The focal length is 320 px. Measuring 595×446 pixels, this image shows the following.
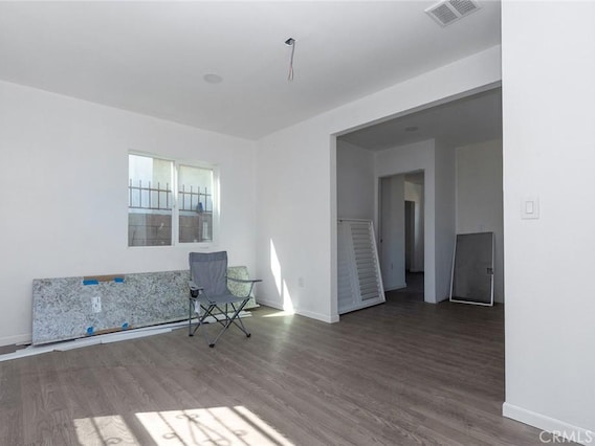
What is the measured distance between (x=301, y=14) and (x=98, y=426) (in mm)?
2984

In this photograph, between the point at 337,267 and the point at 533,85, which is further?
the point at 337,267

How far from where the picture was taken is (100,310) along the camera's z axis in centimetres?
362

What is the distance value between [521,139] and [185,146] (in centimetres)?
401

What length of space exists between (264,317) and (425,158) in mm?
3736

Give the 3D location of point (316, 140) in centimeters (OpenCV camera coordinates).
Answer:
(26, -111, 436)

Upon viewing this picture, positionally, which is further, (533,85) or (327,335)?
(327,335)

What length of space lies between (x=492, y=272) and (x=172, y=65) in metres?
5.43

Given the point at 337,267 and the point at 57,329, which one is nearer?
the point at 57,329

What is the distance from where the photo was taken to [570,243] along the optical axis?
1779mm

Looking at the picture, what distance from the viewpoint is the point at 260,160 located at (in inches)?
210

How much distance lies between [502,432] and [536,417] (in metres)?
0.24

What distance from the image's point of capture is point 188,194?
4699 millimetres

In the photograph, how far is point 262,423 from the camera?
76.3 inches

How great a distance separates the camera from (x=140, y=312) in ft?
12.8

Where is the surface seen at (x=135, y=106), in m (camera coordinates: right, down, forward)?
(-1.99, -1.44, 3.92)

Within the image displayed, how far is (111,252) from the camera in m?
3.89

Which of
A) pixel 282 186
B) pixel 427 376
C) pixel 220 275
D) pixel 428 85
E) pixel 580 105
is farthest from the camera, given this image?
pixel 282 186

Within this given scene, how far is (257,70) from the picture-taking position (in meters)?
3.08

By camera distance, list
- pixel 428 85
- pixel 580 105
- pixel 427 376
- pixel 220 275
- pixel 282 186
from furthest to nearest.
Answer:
pixel 282 186, pixel 220 275, pixel 428 85, pixel 427 376, pixel 580 105

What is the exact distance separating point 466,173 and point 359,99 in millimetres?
3108

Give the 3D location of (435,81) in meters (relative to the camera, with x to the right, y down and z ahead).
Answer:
(1.32, -1.37, 3.13)

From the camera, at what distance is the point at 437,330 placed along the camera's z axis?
381 cm
